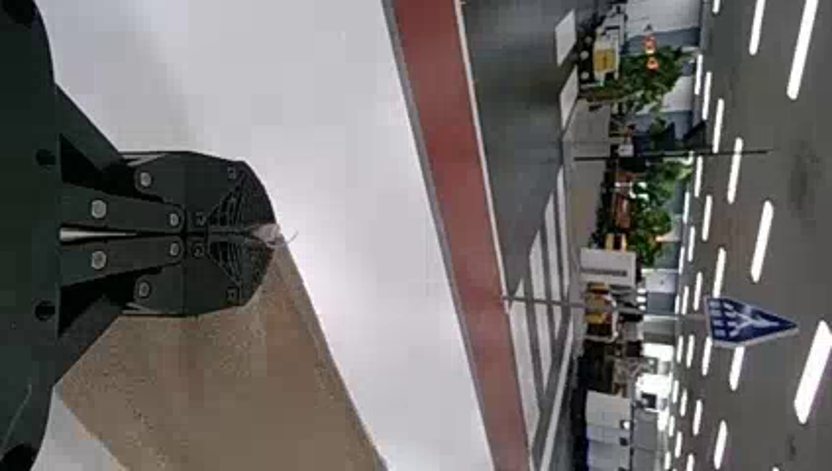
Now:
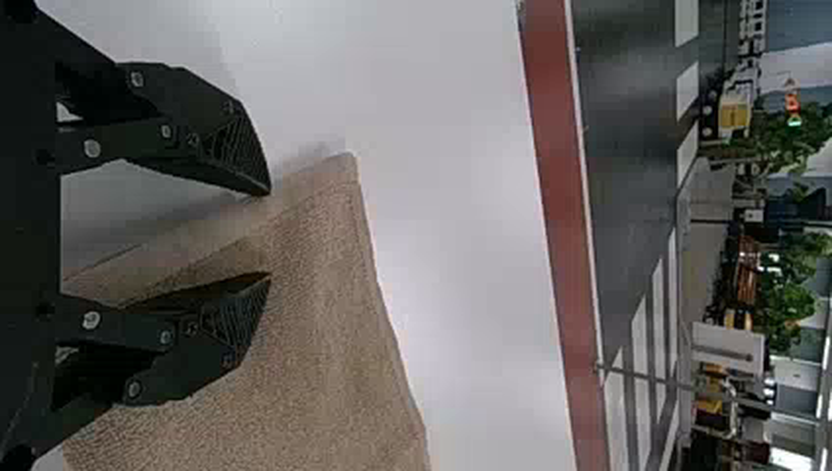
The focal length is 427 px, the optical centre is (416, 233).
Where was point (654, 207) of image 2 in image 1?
[542, 148]
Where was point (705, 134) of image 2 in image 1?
[583, 77]
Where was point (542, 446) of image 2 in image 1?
[441, 361]
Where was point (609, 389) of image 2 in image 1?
[514, 316]
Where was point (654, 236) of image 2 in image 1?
[544, 175]
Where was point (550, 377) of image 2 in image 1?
[442, 308]
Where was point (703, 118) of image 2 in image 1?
[581, 63]
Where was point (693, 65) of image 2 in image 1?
[570, 12]
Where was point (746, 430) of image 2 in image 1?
[625, 333]
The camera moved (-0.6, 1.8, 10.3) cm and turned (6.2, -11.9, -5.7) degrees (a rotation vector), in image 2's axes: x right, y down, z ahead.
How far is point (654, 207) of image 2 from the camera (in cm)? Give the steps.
Match in image 1: (542, 148)
Lens distortion: small
Without the rotation = (542, 148) rotated by (-6.2, 11.9, 5.7) degrees = (650, 208)
Disparity in x = 650 - 654 = -4 px, too small to triangulate
Depth ≈ 483.8 cm
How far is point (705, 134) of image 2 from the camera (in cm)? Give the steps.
Match in image 1: (583, 77)
Lens distortion: small
Without the rotation = (583, 77) rotated by (-6.2, 11.9, 5.7) degrees = (702, 136)
Disparity in x = 702 - 705 = -3 px, too small to triangulate
Depth ≈ 746.4 cm
